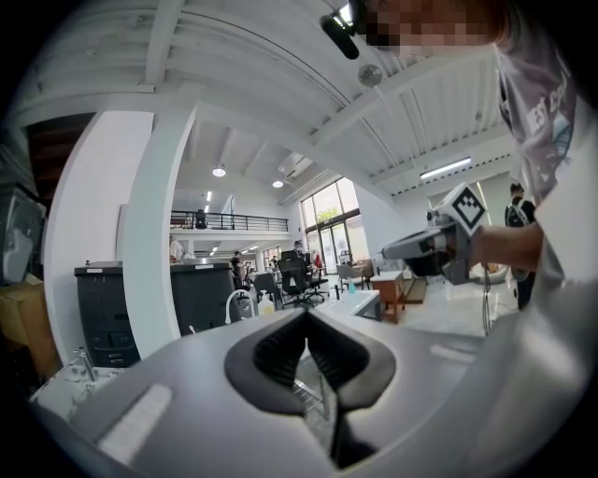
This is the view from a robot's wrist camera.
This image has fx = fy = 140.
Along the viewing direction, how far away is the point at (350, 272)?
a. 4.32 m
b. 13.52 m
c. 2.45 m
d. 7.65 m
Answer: c
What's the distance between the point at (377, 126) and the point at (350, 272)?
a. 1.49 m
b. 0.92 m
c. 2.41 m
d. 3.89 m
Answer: c
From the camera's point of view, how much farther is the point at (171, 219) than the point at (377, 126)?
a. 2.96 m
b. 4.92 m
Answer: a
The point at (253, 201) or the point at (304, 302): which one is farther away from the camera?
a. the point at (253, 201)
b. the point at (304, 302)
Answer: a
